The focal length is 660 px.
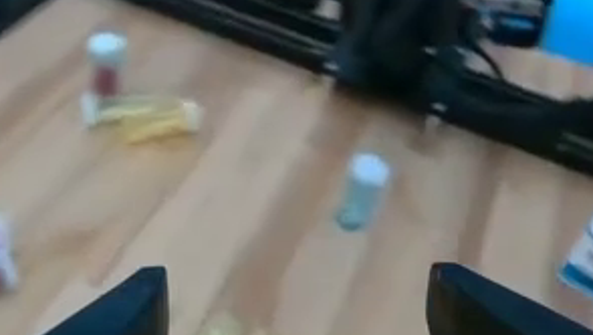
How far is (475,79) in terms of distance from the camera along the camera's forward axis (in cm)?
67.3

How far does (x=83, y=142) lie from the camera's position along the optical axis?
21.25 inches

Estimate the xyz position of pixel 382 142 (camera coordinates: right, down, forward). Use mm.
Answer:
(77, -23, 611)

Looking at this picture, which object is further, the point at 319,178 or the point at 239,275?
the point at 319,178

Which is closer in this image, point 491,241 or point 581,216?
point 491,241

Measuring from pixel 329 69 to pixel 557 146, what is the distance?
0.733 ft

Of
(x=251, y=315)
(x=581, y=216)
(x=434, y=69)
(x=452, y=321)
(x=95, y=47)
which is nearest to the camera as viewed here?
(x=452, y=321)

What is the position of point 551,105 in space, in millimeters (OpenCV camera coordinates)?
(232, -56, 624)

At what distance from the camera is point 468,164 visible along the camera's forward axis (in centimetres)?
61.2

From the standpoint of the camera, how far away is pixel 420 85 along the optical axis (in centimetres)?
64.1

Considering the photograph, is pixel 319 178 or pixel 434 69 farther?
pixel 434 69

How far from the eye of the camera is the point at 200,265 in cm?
47.6

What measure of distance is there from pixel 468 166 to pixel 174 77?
0.287 meters

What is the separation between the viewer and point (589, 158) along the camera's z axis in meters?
0.625

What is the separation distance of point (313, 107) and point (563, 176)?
0.784ft

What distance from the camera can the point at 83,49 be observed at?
0.627 meters

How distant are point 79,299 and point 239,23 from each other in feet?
1.167

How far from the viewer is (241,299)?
0.462 metres

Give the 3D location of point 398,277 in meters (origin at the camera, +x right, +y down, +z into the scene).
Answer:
(0.076, 0.084, 0.504)

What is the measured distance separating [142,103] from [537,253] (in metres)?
0.357

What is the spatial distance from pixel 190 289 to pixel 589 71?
1.760 feet

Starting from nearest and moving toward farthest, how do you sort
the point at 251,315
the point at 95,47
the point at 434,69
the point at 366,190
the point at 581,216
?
the point at 251,315 → the point at 366,190 → the point at 95,47 → the point at 581,216 → the point at 434,69

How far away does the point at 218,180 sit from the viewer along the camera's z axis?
1.769 ft
